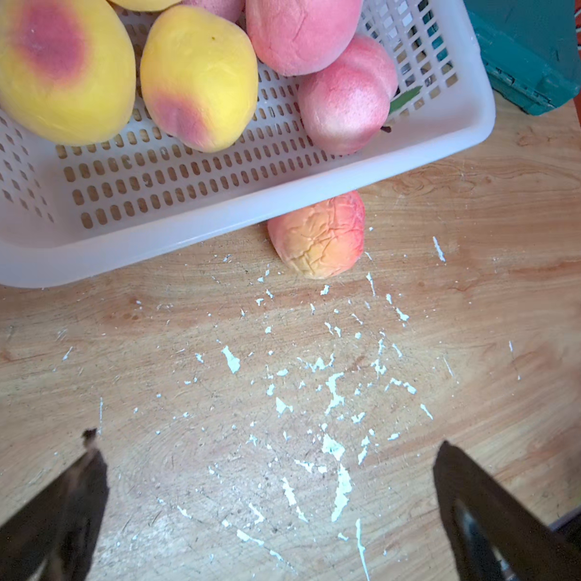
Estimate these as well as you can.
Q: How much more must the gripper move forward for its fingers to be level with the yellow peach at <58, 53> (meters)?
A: 0.130
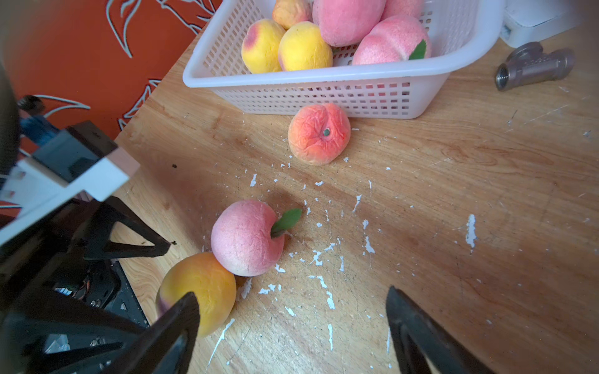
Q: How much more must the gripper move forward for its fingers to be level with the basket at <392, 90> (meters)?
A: 0.153
